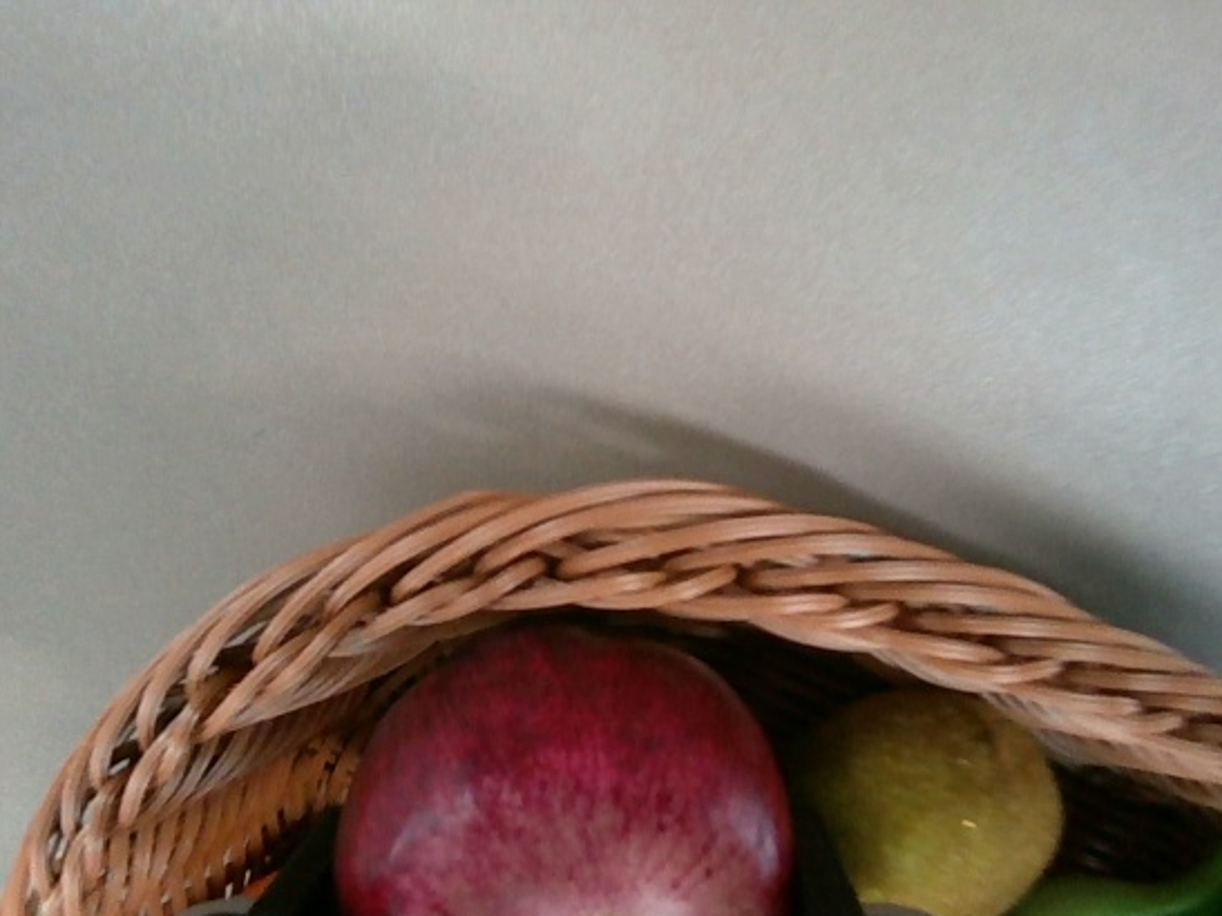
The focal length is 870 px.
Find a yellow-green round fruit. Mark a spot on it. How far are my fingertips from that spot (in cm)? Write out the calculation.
Where the fingertips would meet: pixel (573, 873), depth ≈ 16.4 cm
Yellow-green round fruit: pixel (934, 807), depth ≈ 15.4 cm
Forward = object depth − fingertip depth = 15.4 − 16.4 = -1.0 cm
Right of the fingertips ≈ 6.5 cm
Down from the fingertips ≈ -1.5 cm
Total distance = √(forward² + right² + down²) = √((-1.0)² + 6.5² + (-1.5)²) = 6.7 cm
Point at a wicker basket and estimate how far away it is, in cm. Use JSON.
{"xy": [644, 548], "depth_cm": 13.1}
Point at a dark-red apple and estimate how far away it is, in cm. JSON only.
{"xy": [559, 838], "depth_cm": 11.2}
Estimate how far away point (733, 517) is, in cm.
13.3
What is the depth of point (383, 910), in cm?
11.5
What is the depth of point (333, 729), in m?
0.199
